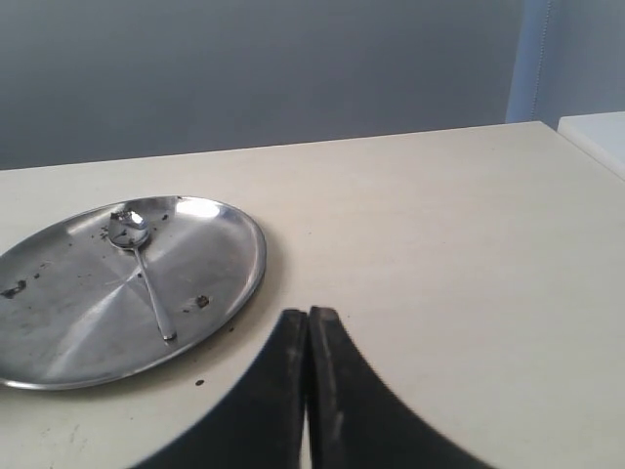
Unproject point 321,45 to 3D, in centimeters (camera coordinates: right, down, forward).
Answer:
(2.0, -31.6, 90.0)

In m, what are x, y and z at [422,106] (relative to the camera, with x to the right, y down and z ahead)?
(0.224, -0.219, 0.972)

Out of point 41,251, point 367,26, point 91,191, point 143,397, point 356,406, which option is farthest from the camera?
point 367,26

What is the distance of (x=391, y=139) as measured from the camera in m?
0.683

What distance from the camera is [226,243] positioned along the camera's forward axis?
47.9 cm

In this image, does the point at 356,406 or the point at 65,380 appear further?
the point at 65,380

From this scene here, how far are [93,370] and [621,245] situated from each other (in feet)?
1.492

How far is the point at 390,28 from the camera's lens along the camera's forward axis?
2.932ft

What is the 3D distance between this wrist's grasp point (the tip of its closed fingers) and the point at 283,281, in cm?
31.3

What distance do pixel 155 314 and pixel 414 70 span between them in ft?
2.364

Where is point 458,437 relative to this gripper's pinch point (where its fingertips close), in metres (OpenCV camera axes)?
(0.089, 0.102, 0.173)

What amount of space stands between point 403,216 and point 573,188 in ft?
0.632

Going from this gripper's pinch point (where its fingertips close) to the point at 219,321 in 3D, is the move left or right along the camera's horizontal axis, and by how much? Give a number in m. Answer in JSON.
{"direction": "left", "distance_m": 0.071}

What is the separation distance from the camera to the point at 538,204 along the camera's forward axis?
50.8cm

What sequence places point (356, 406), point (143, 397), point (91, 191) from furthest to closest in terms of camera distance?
1. point (91, 191)
2. point (143, 397)
3. point (356, 406)

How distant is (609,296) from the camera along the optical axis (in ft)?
1.261

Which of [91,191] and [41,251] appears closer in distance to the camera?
[41,251]

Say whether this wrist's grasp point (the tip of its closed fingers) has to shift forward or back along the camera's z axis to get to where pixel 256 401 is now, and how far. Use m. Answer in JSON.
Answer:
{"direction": "back", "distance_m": 0.044}

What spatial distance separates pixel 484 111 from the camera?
987 mm

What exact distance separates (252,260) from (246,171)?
0.211 metres

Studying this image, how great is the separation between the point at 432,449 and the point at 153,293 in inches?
15.54

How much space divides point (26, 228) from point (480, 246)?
0.489 metres

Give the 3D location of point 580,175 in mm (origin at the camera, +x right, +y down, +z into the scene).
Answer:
(307, -45, 554)

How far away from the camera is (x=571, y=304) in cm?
38.0

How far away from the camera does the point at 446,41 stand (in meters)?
0.910

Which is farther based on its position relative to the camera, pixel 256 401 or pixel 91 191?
pixel 91 191

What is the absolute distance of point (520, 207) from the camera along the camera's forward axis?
1.658 ft
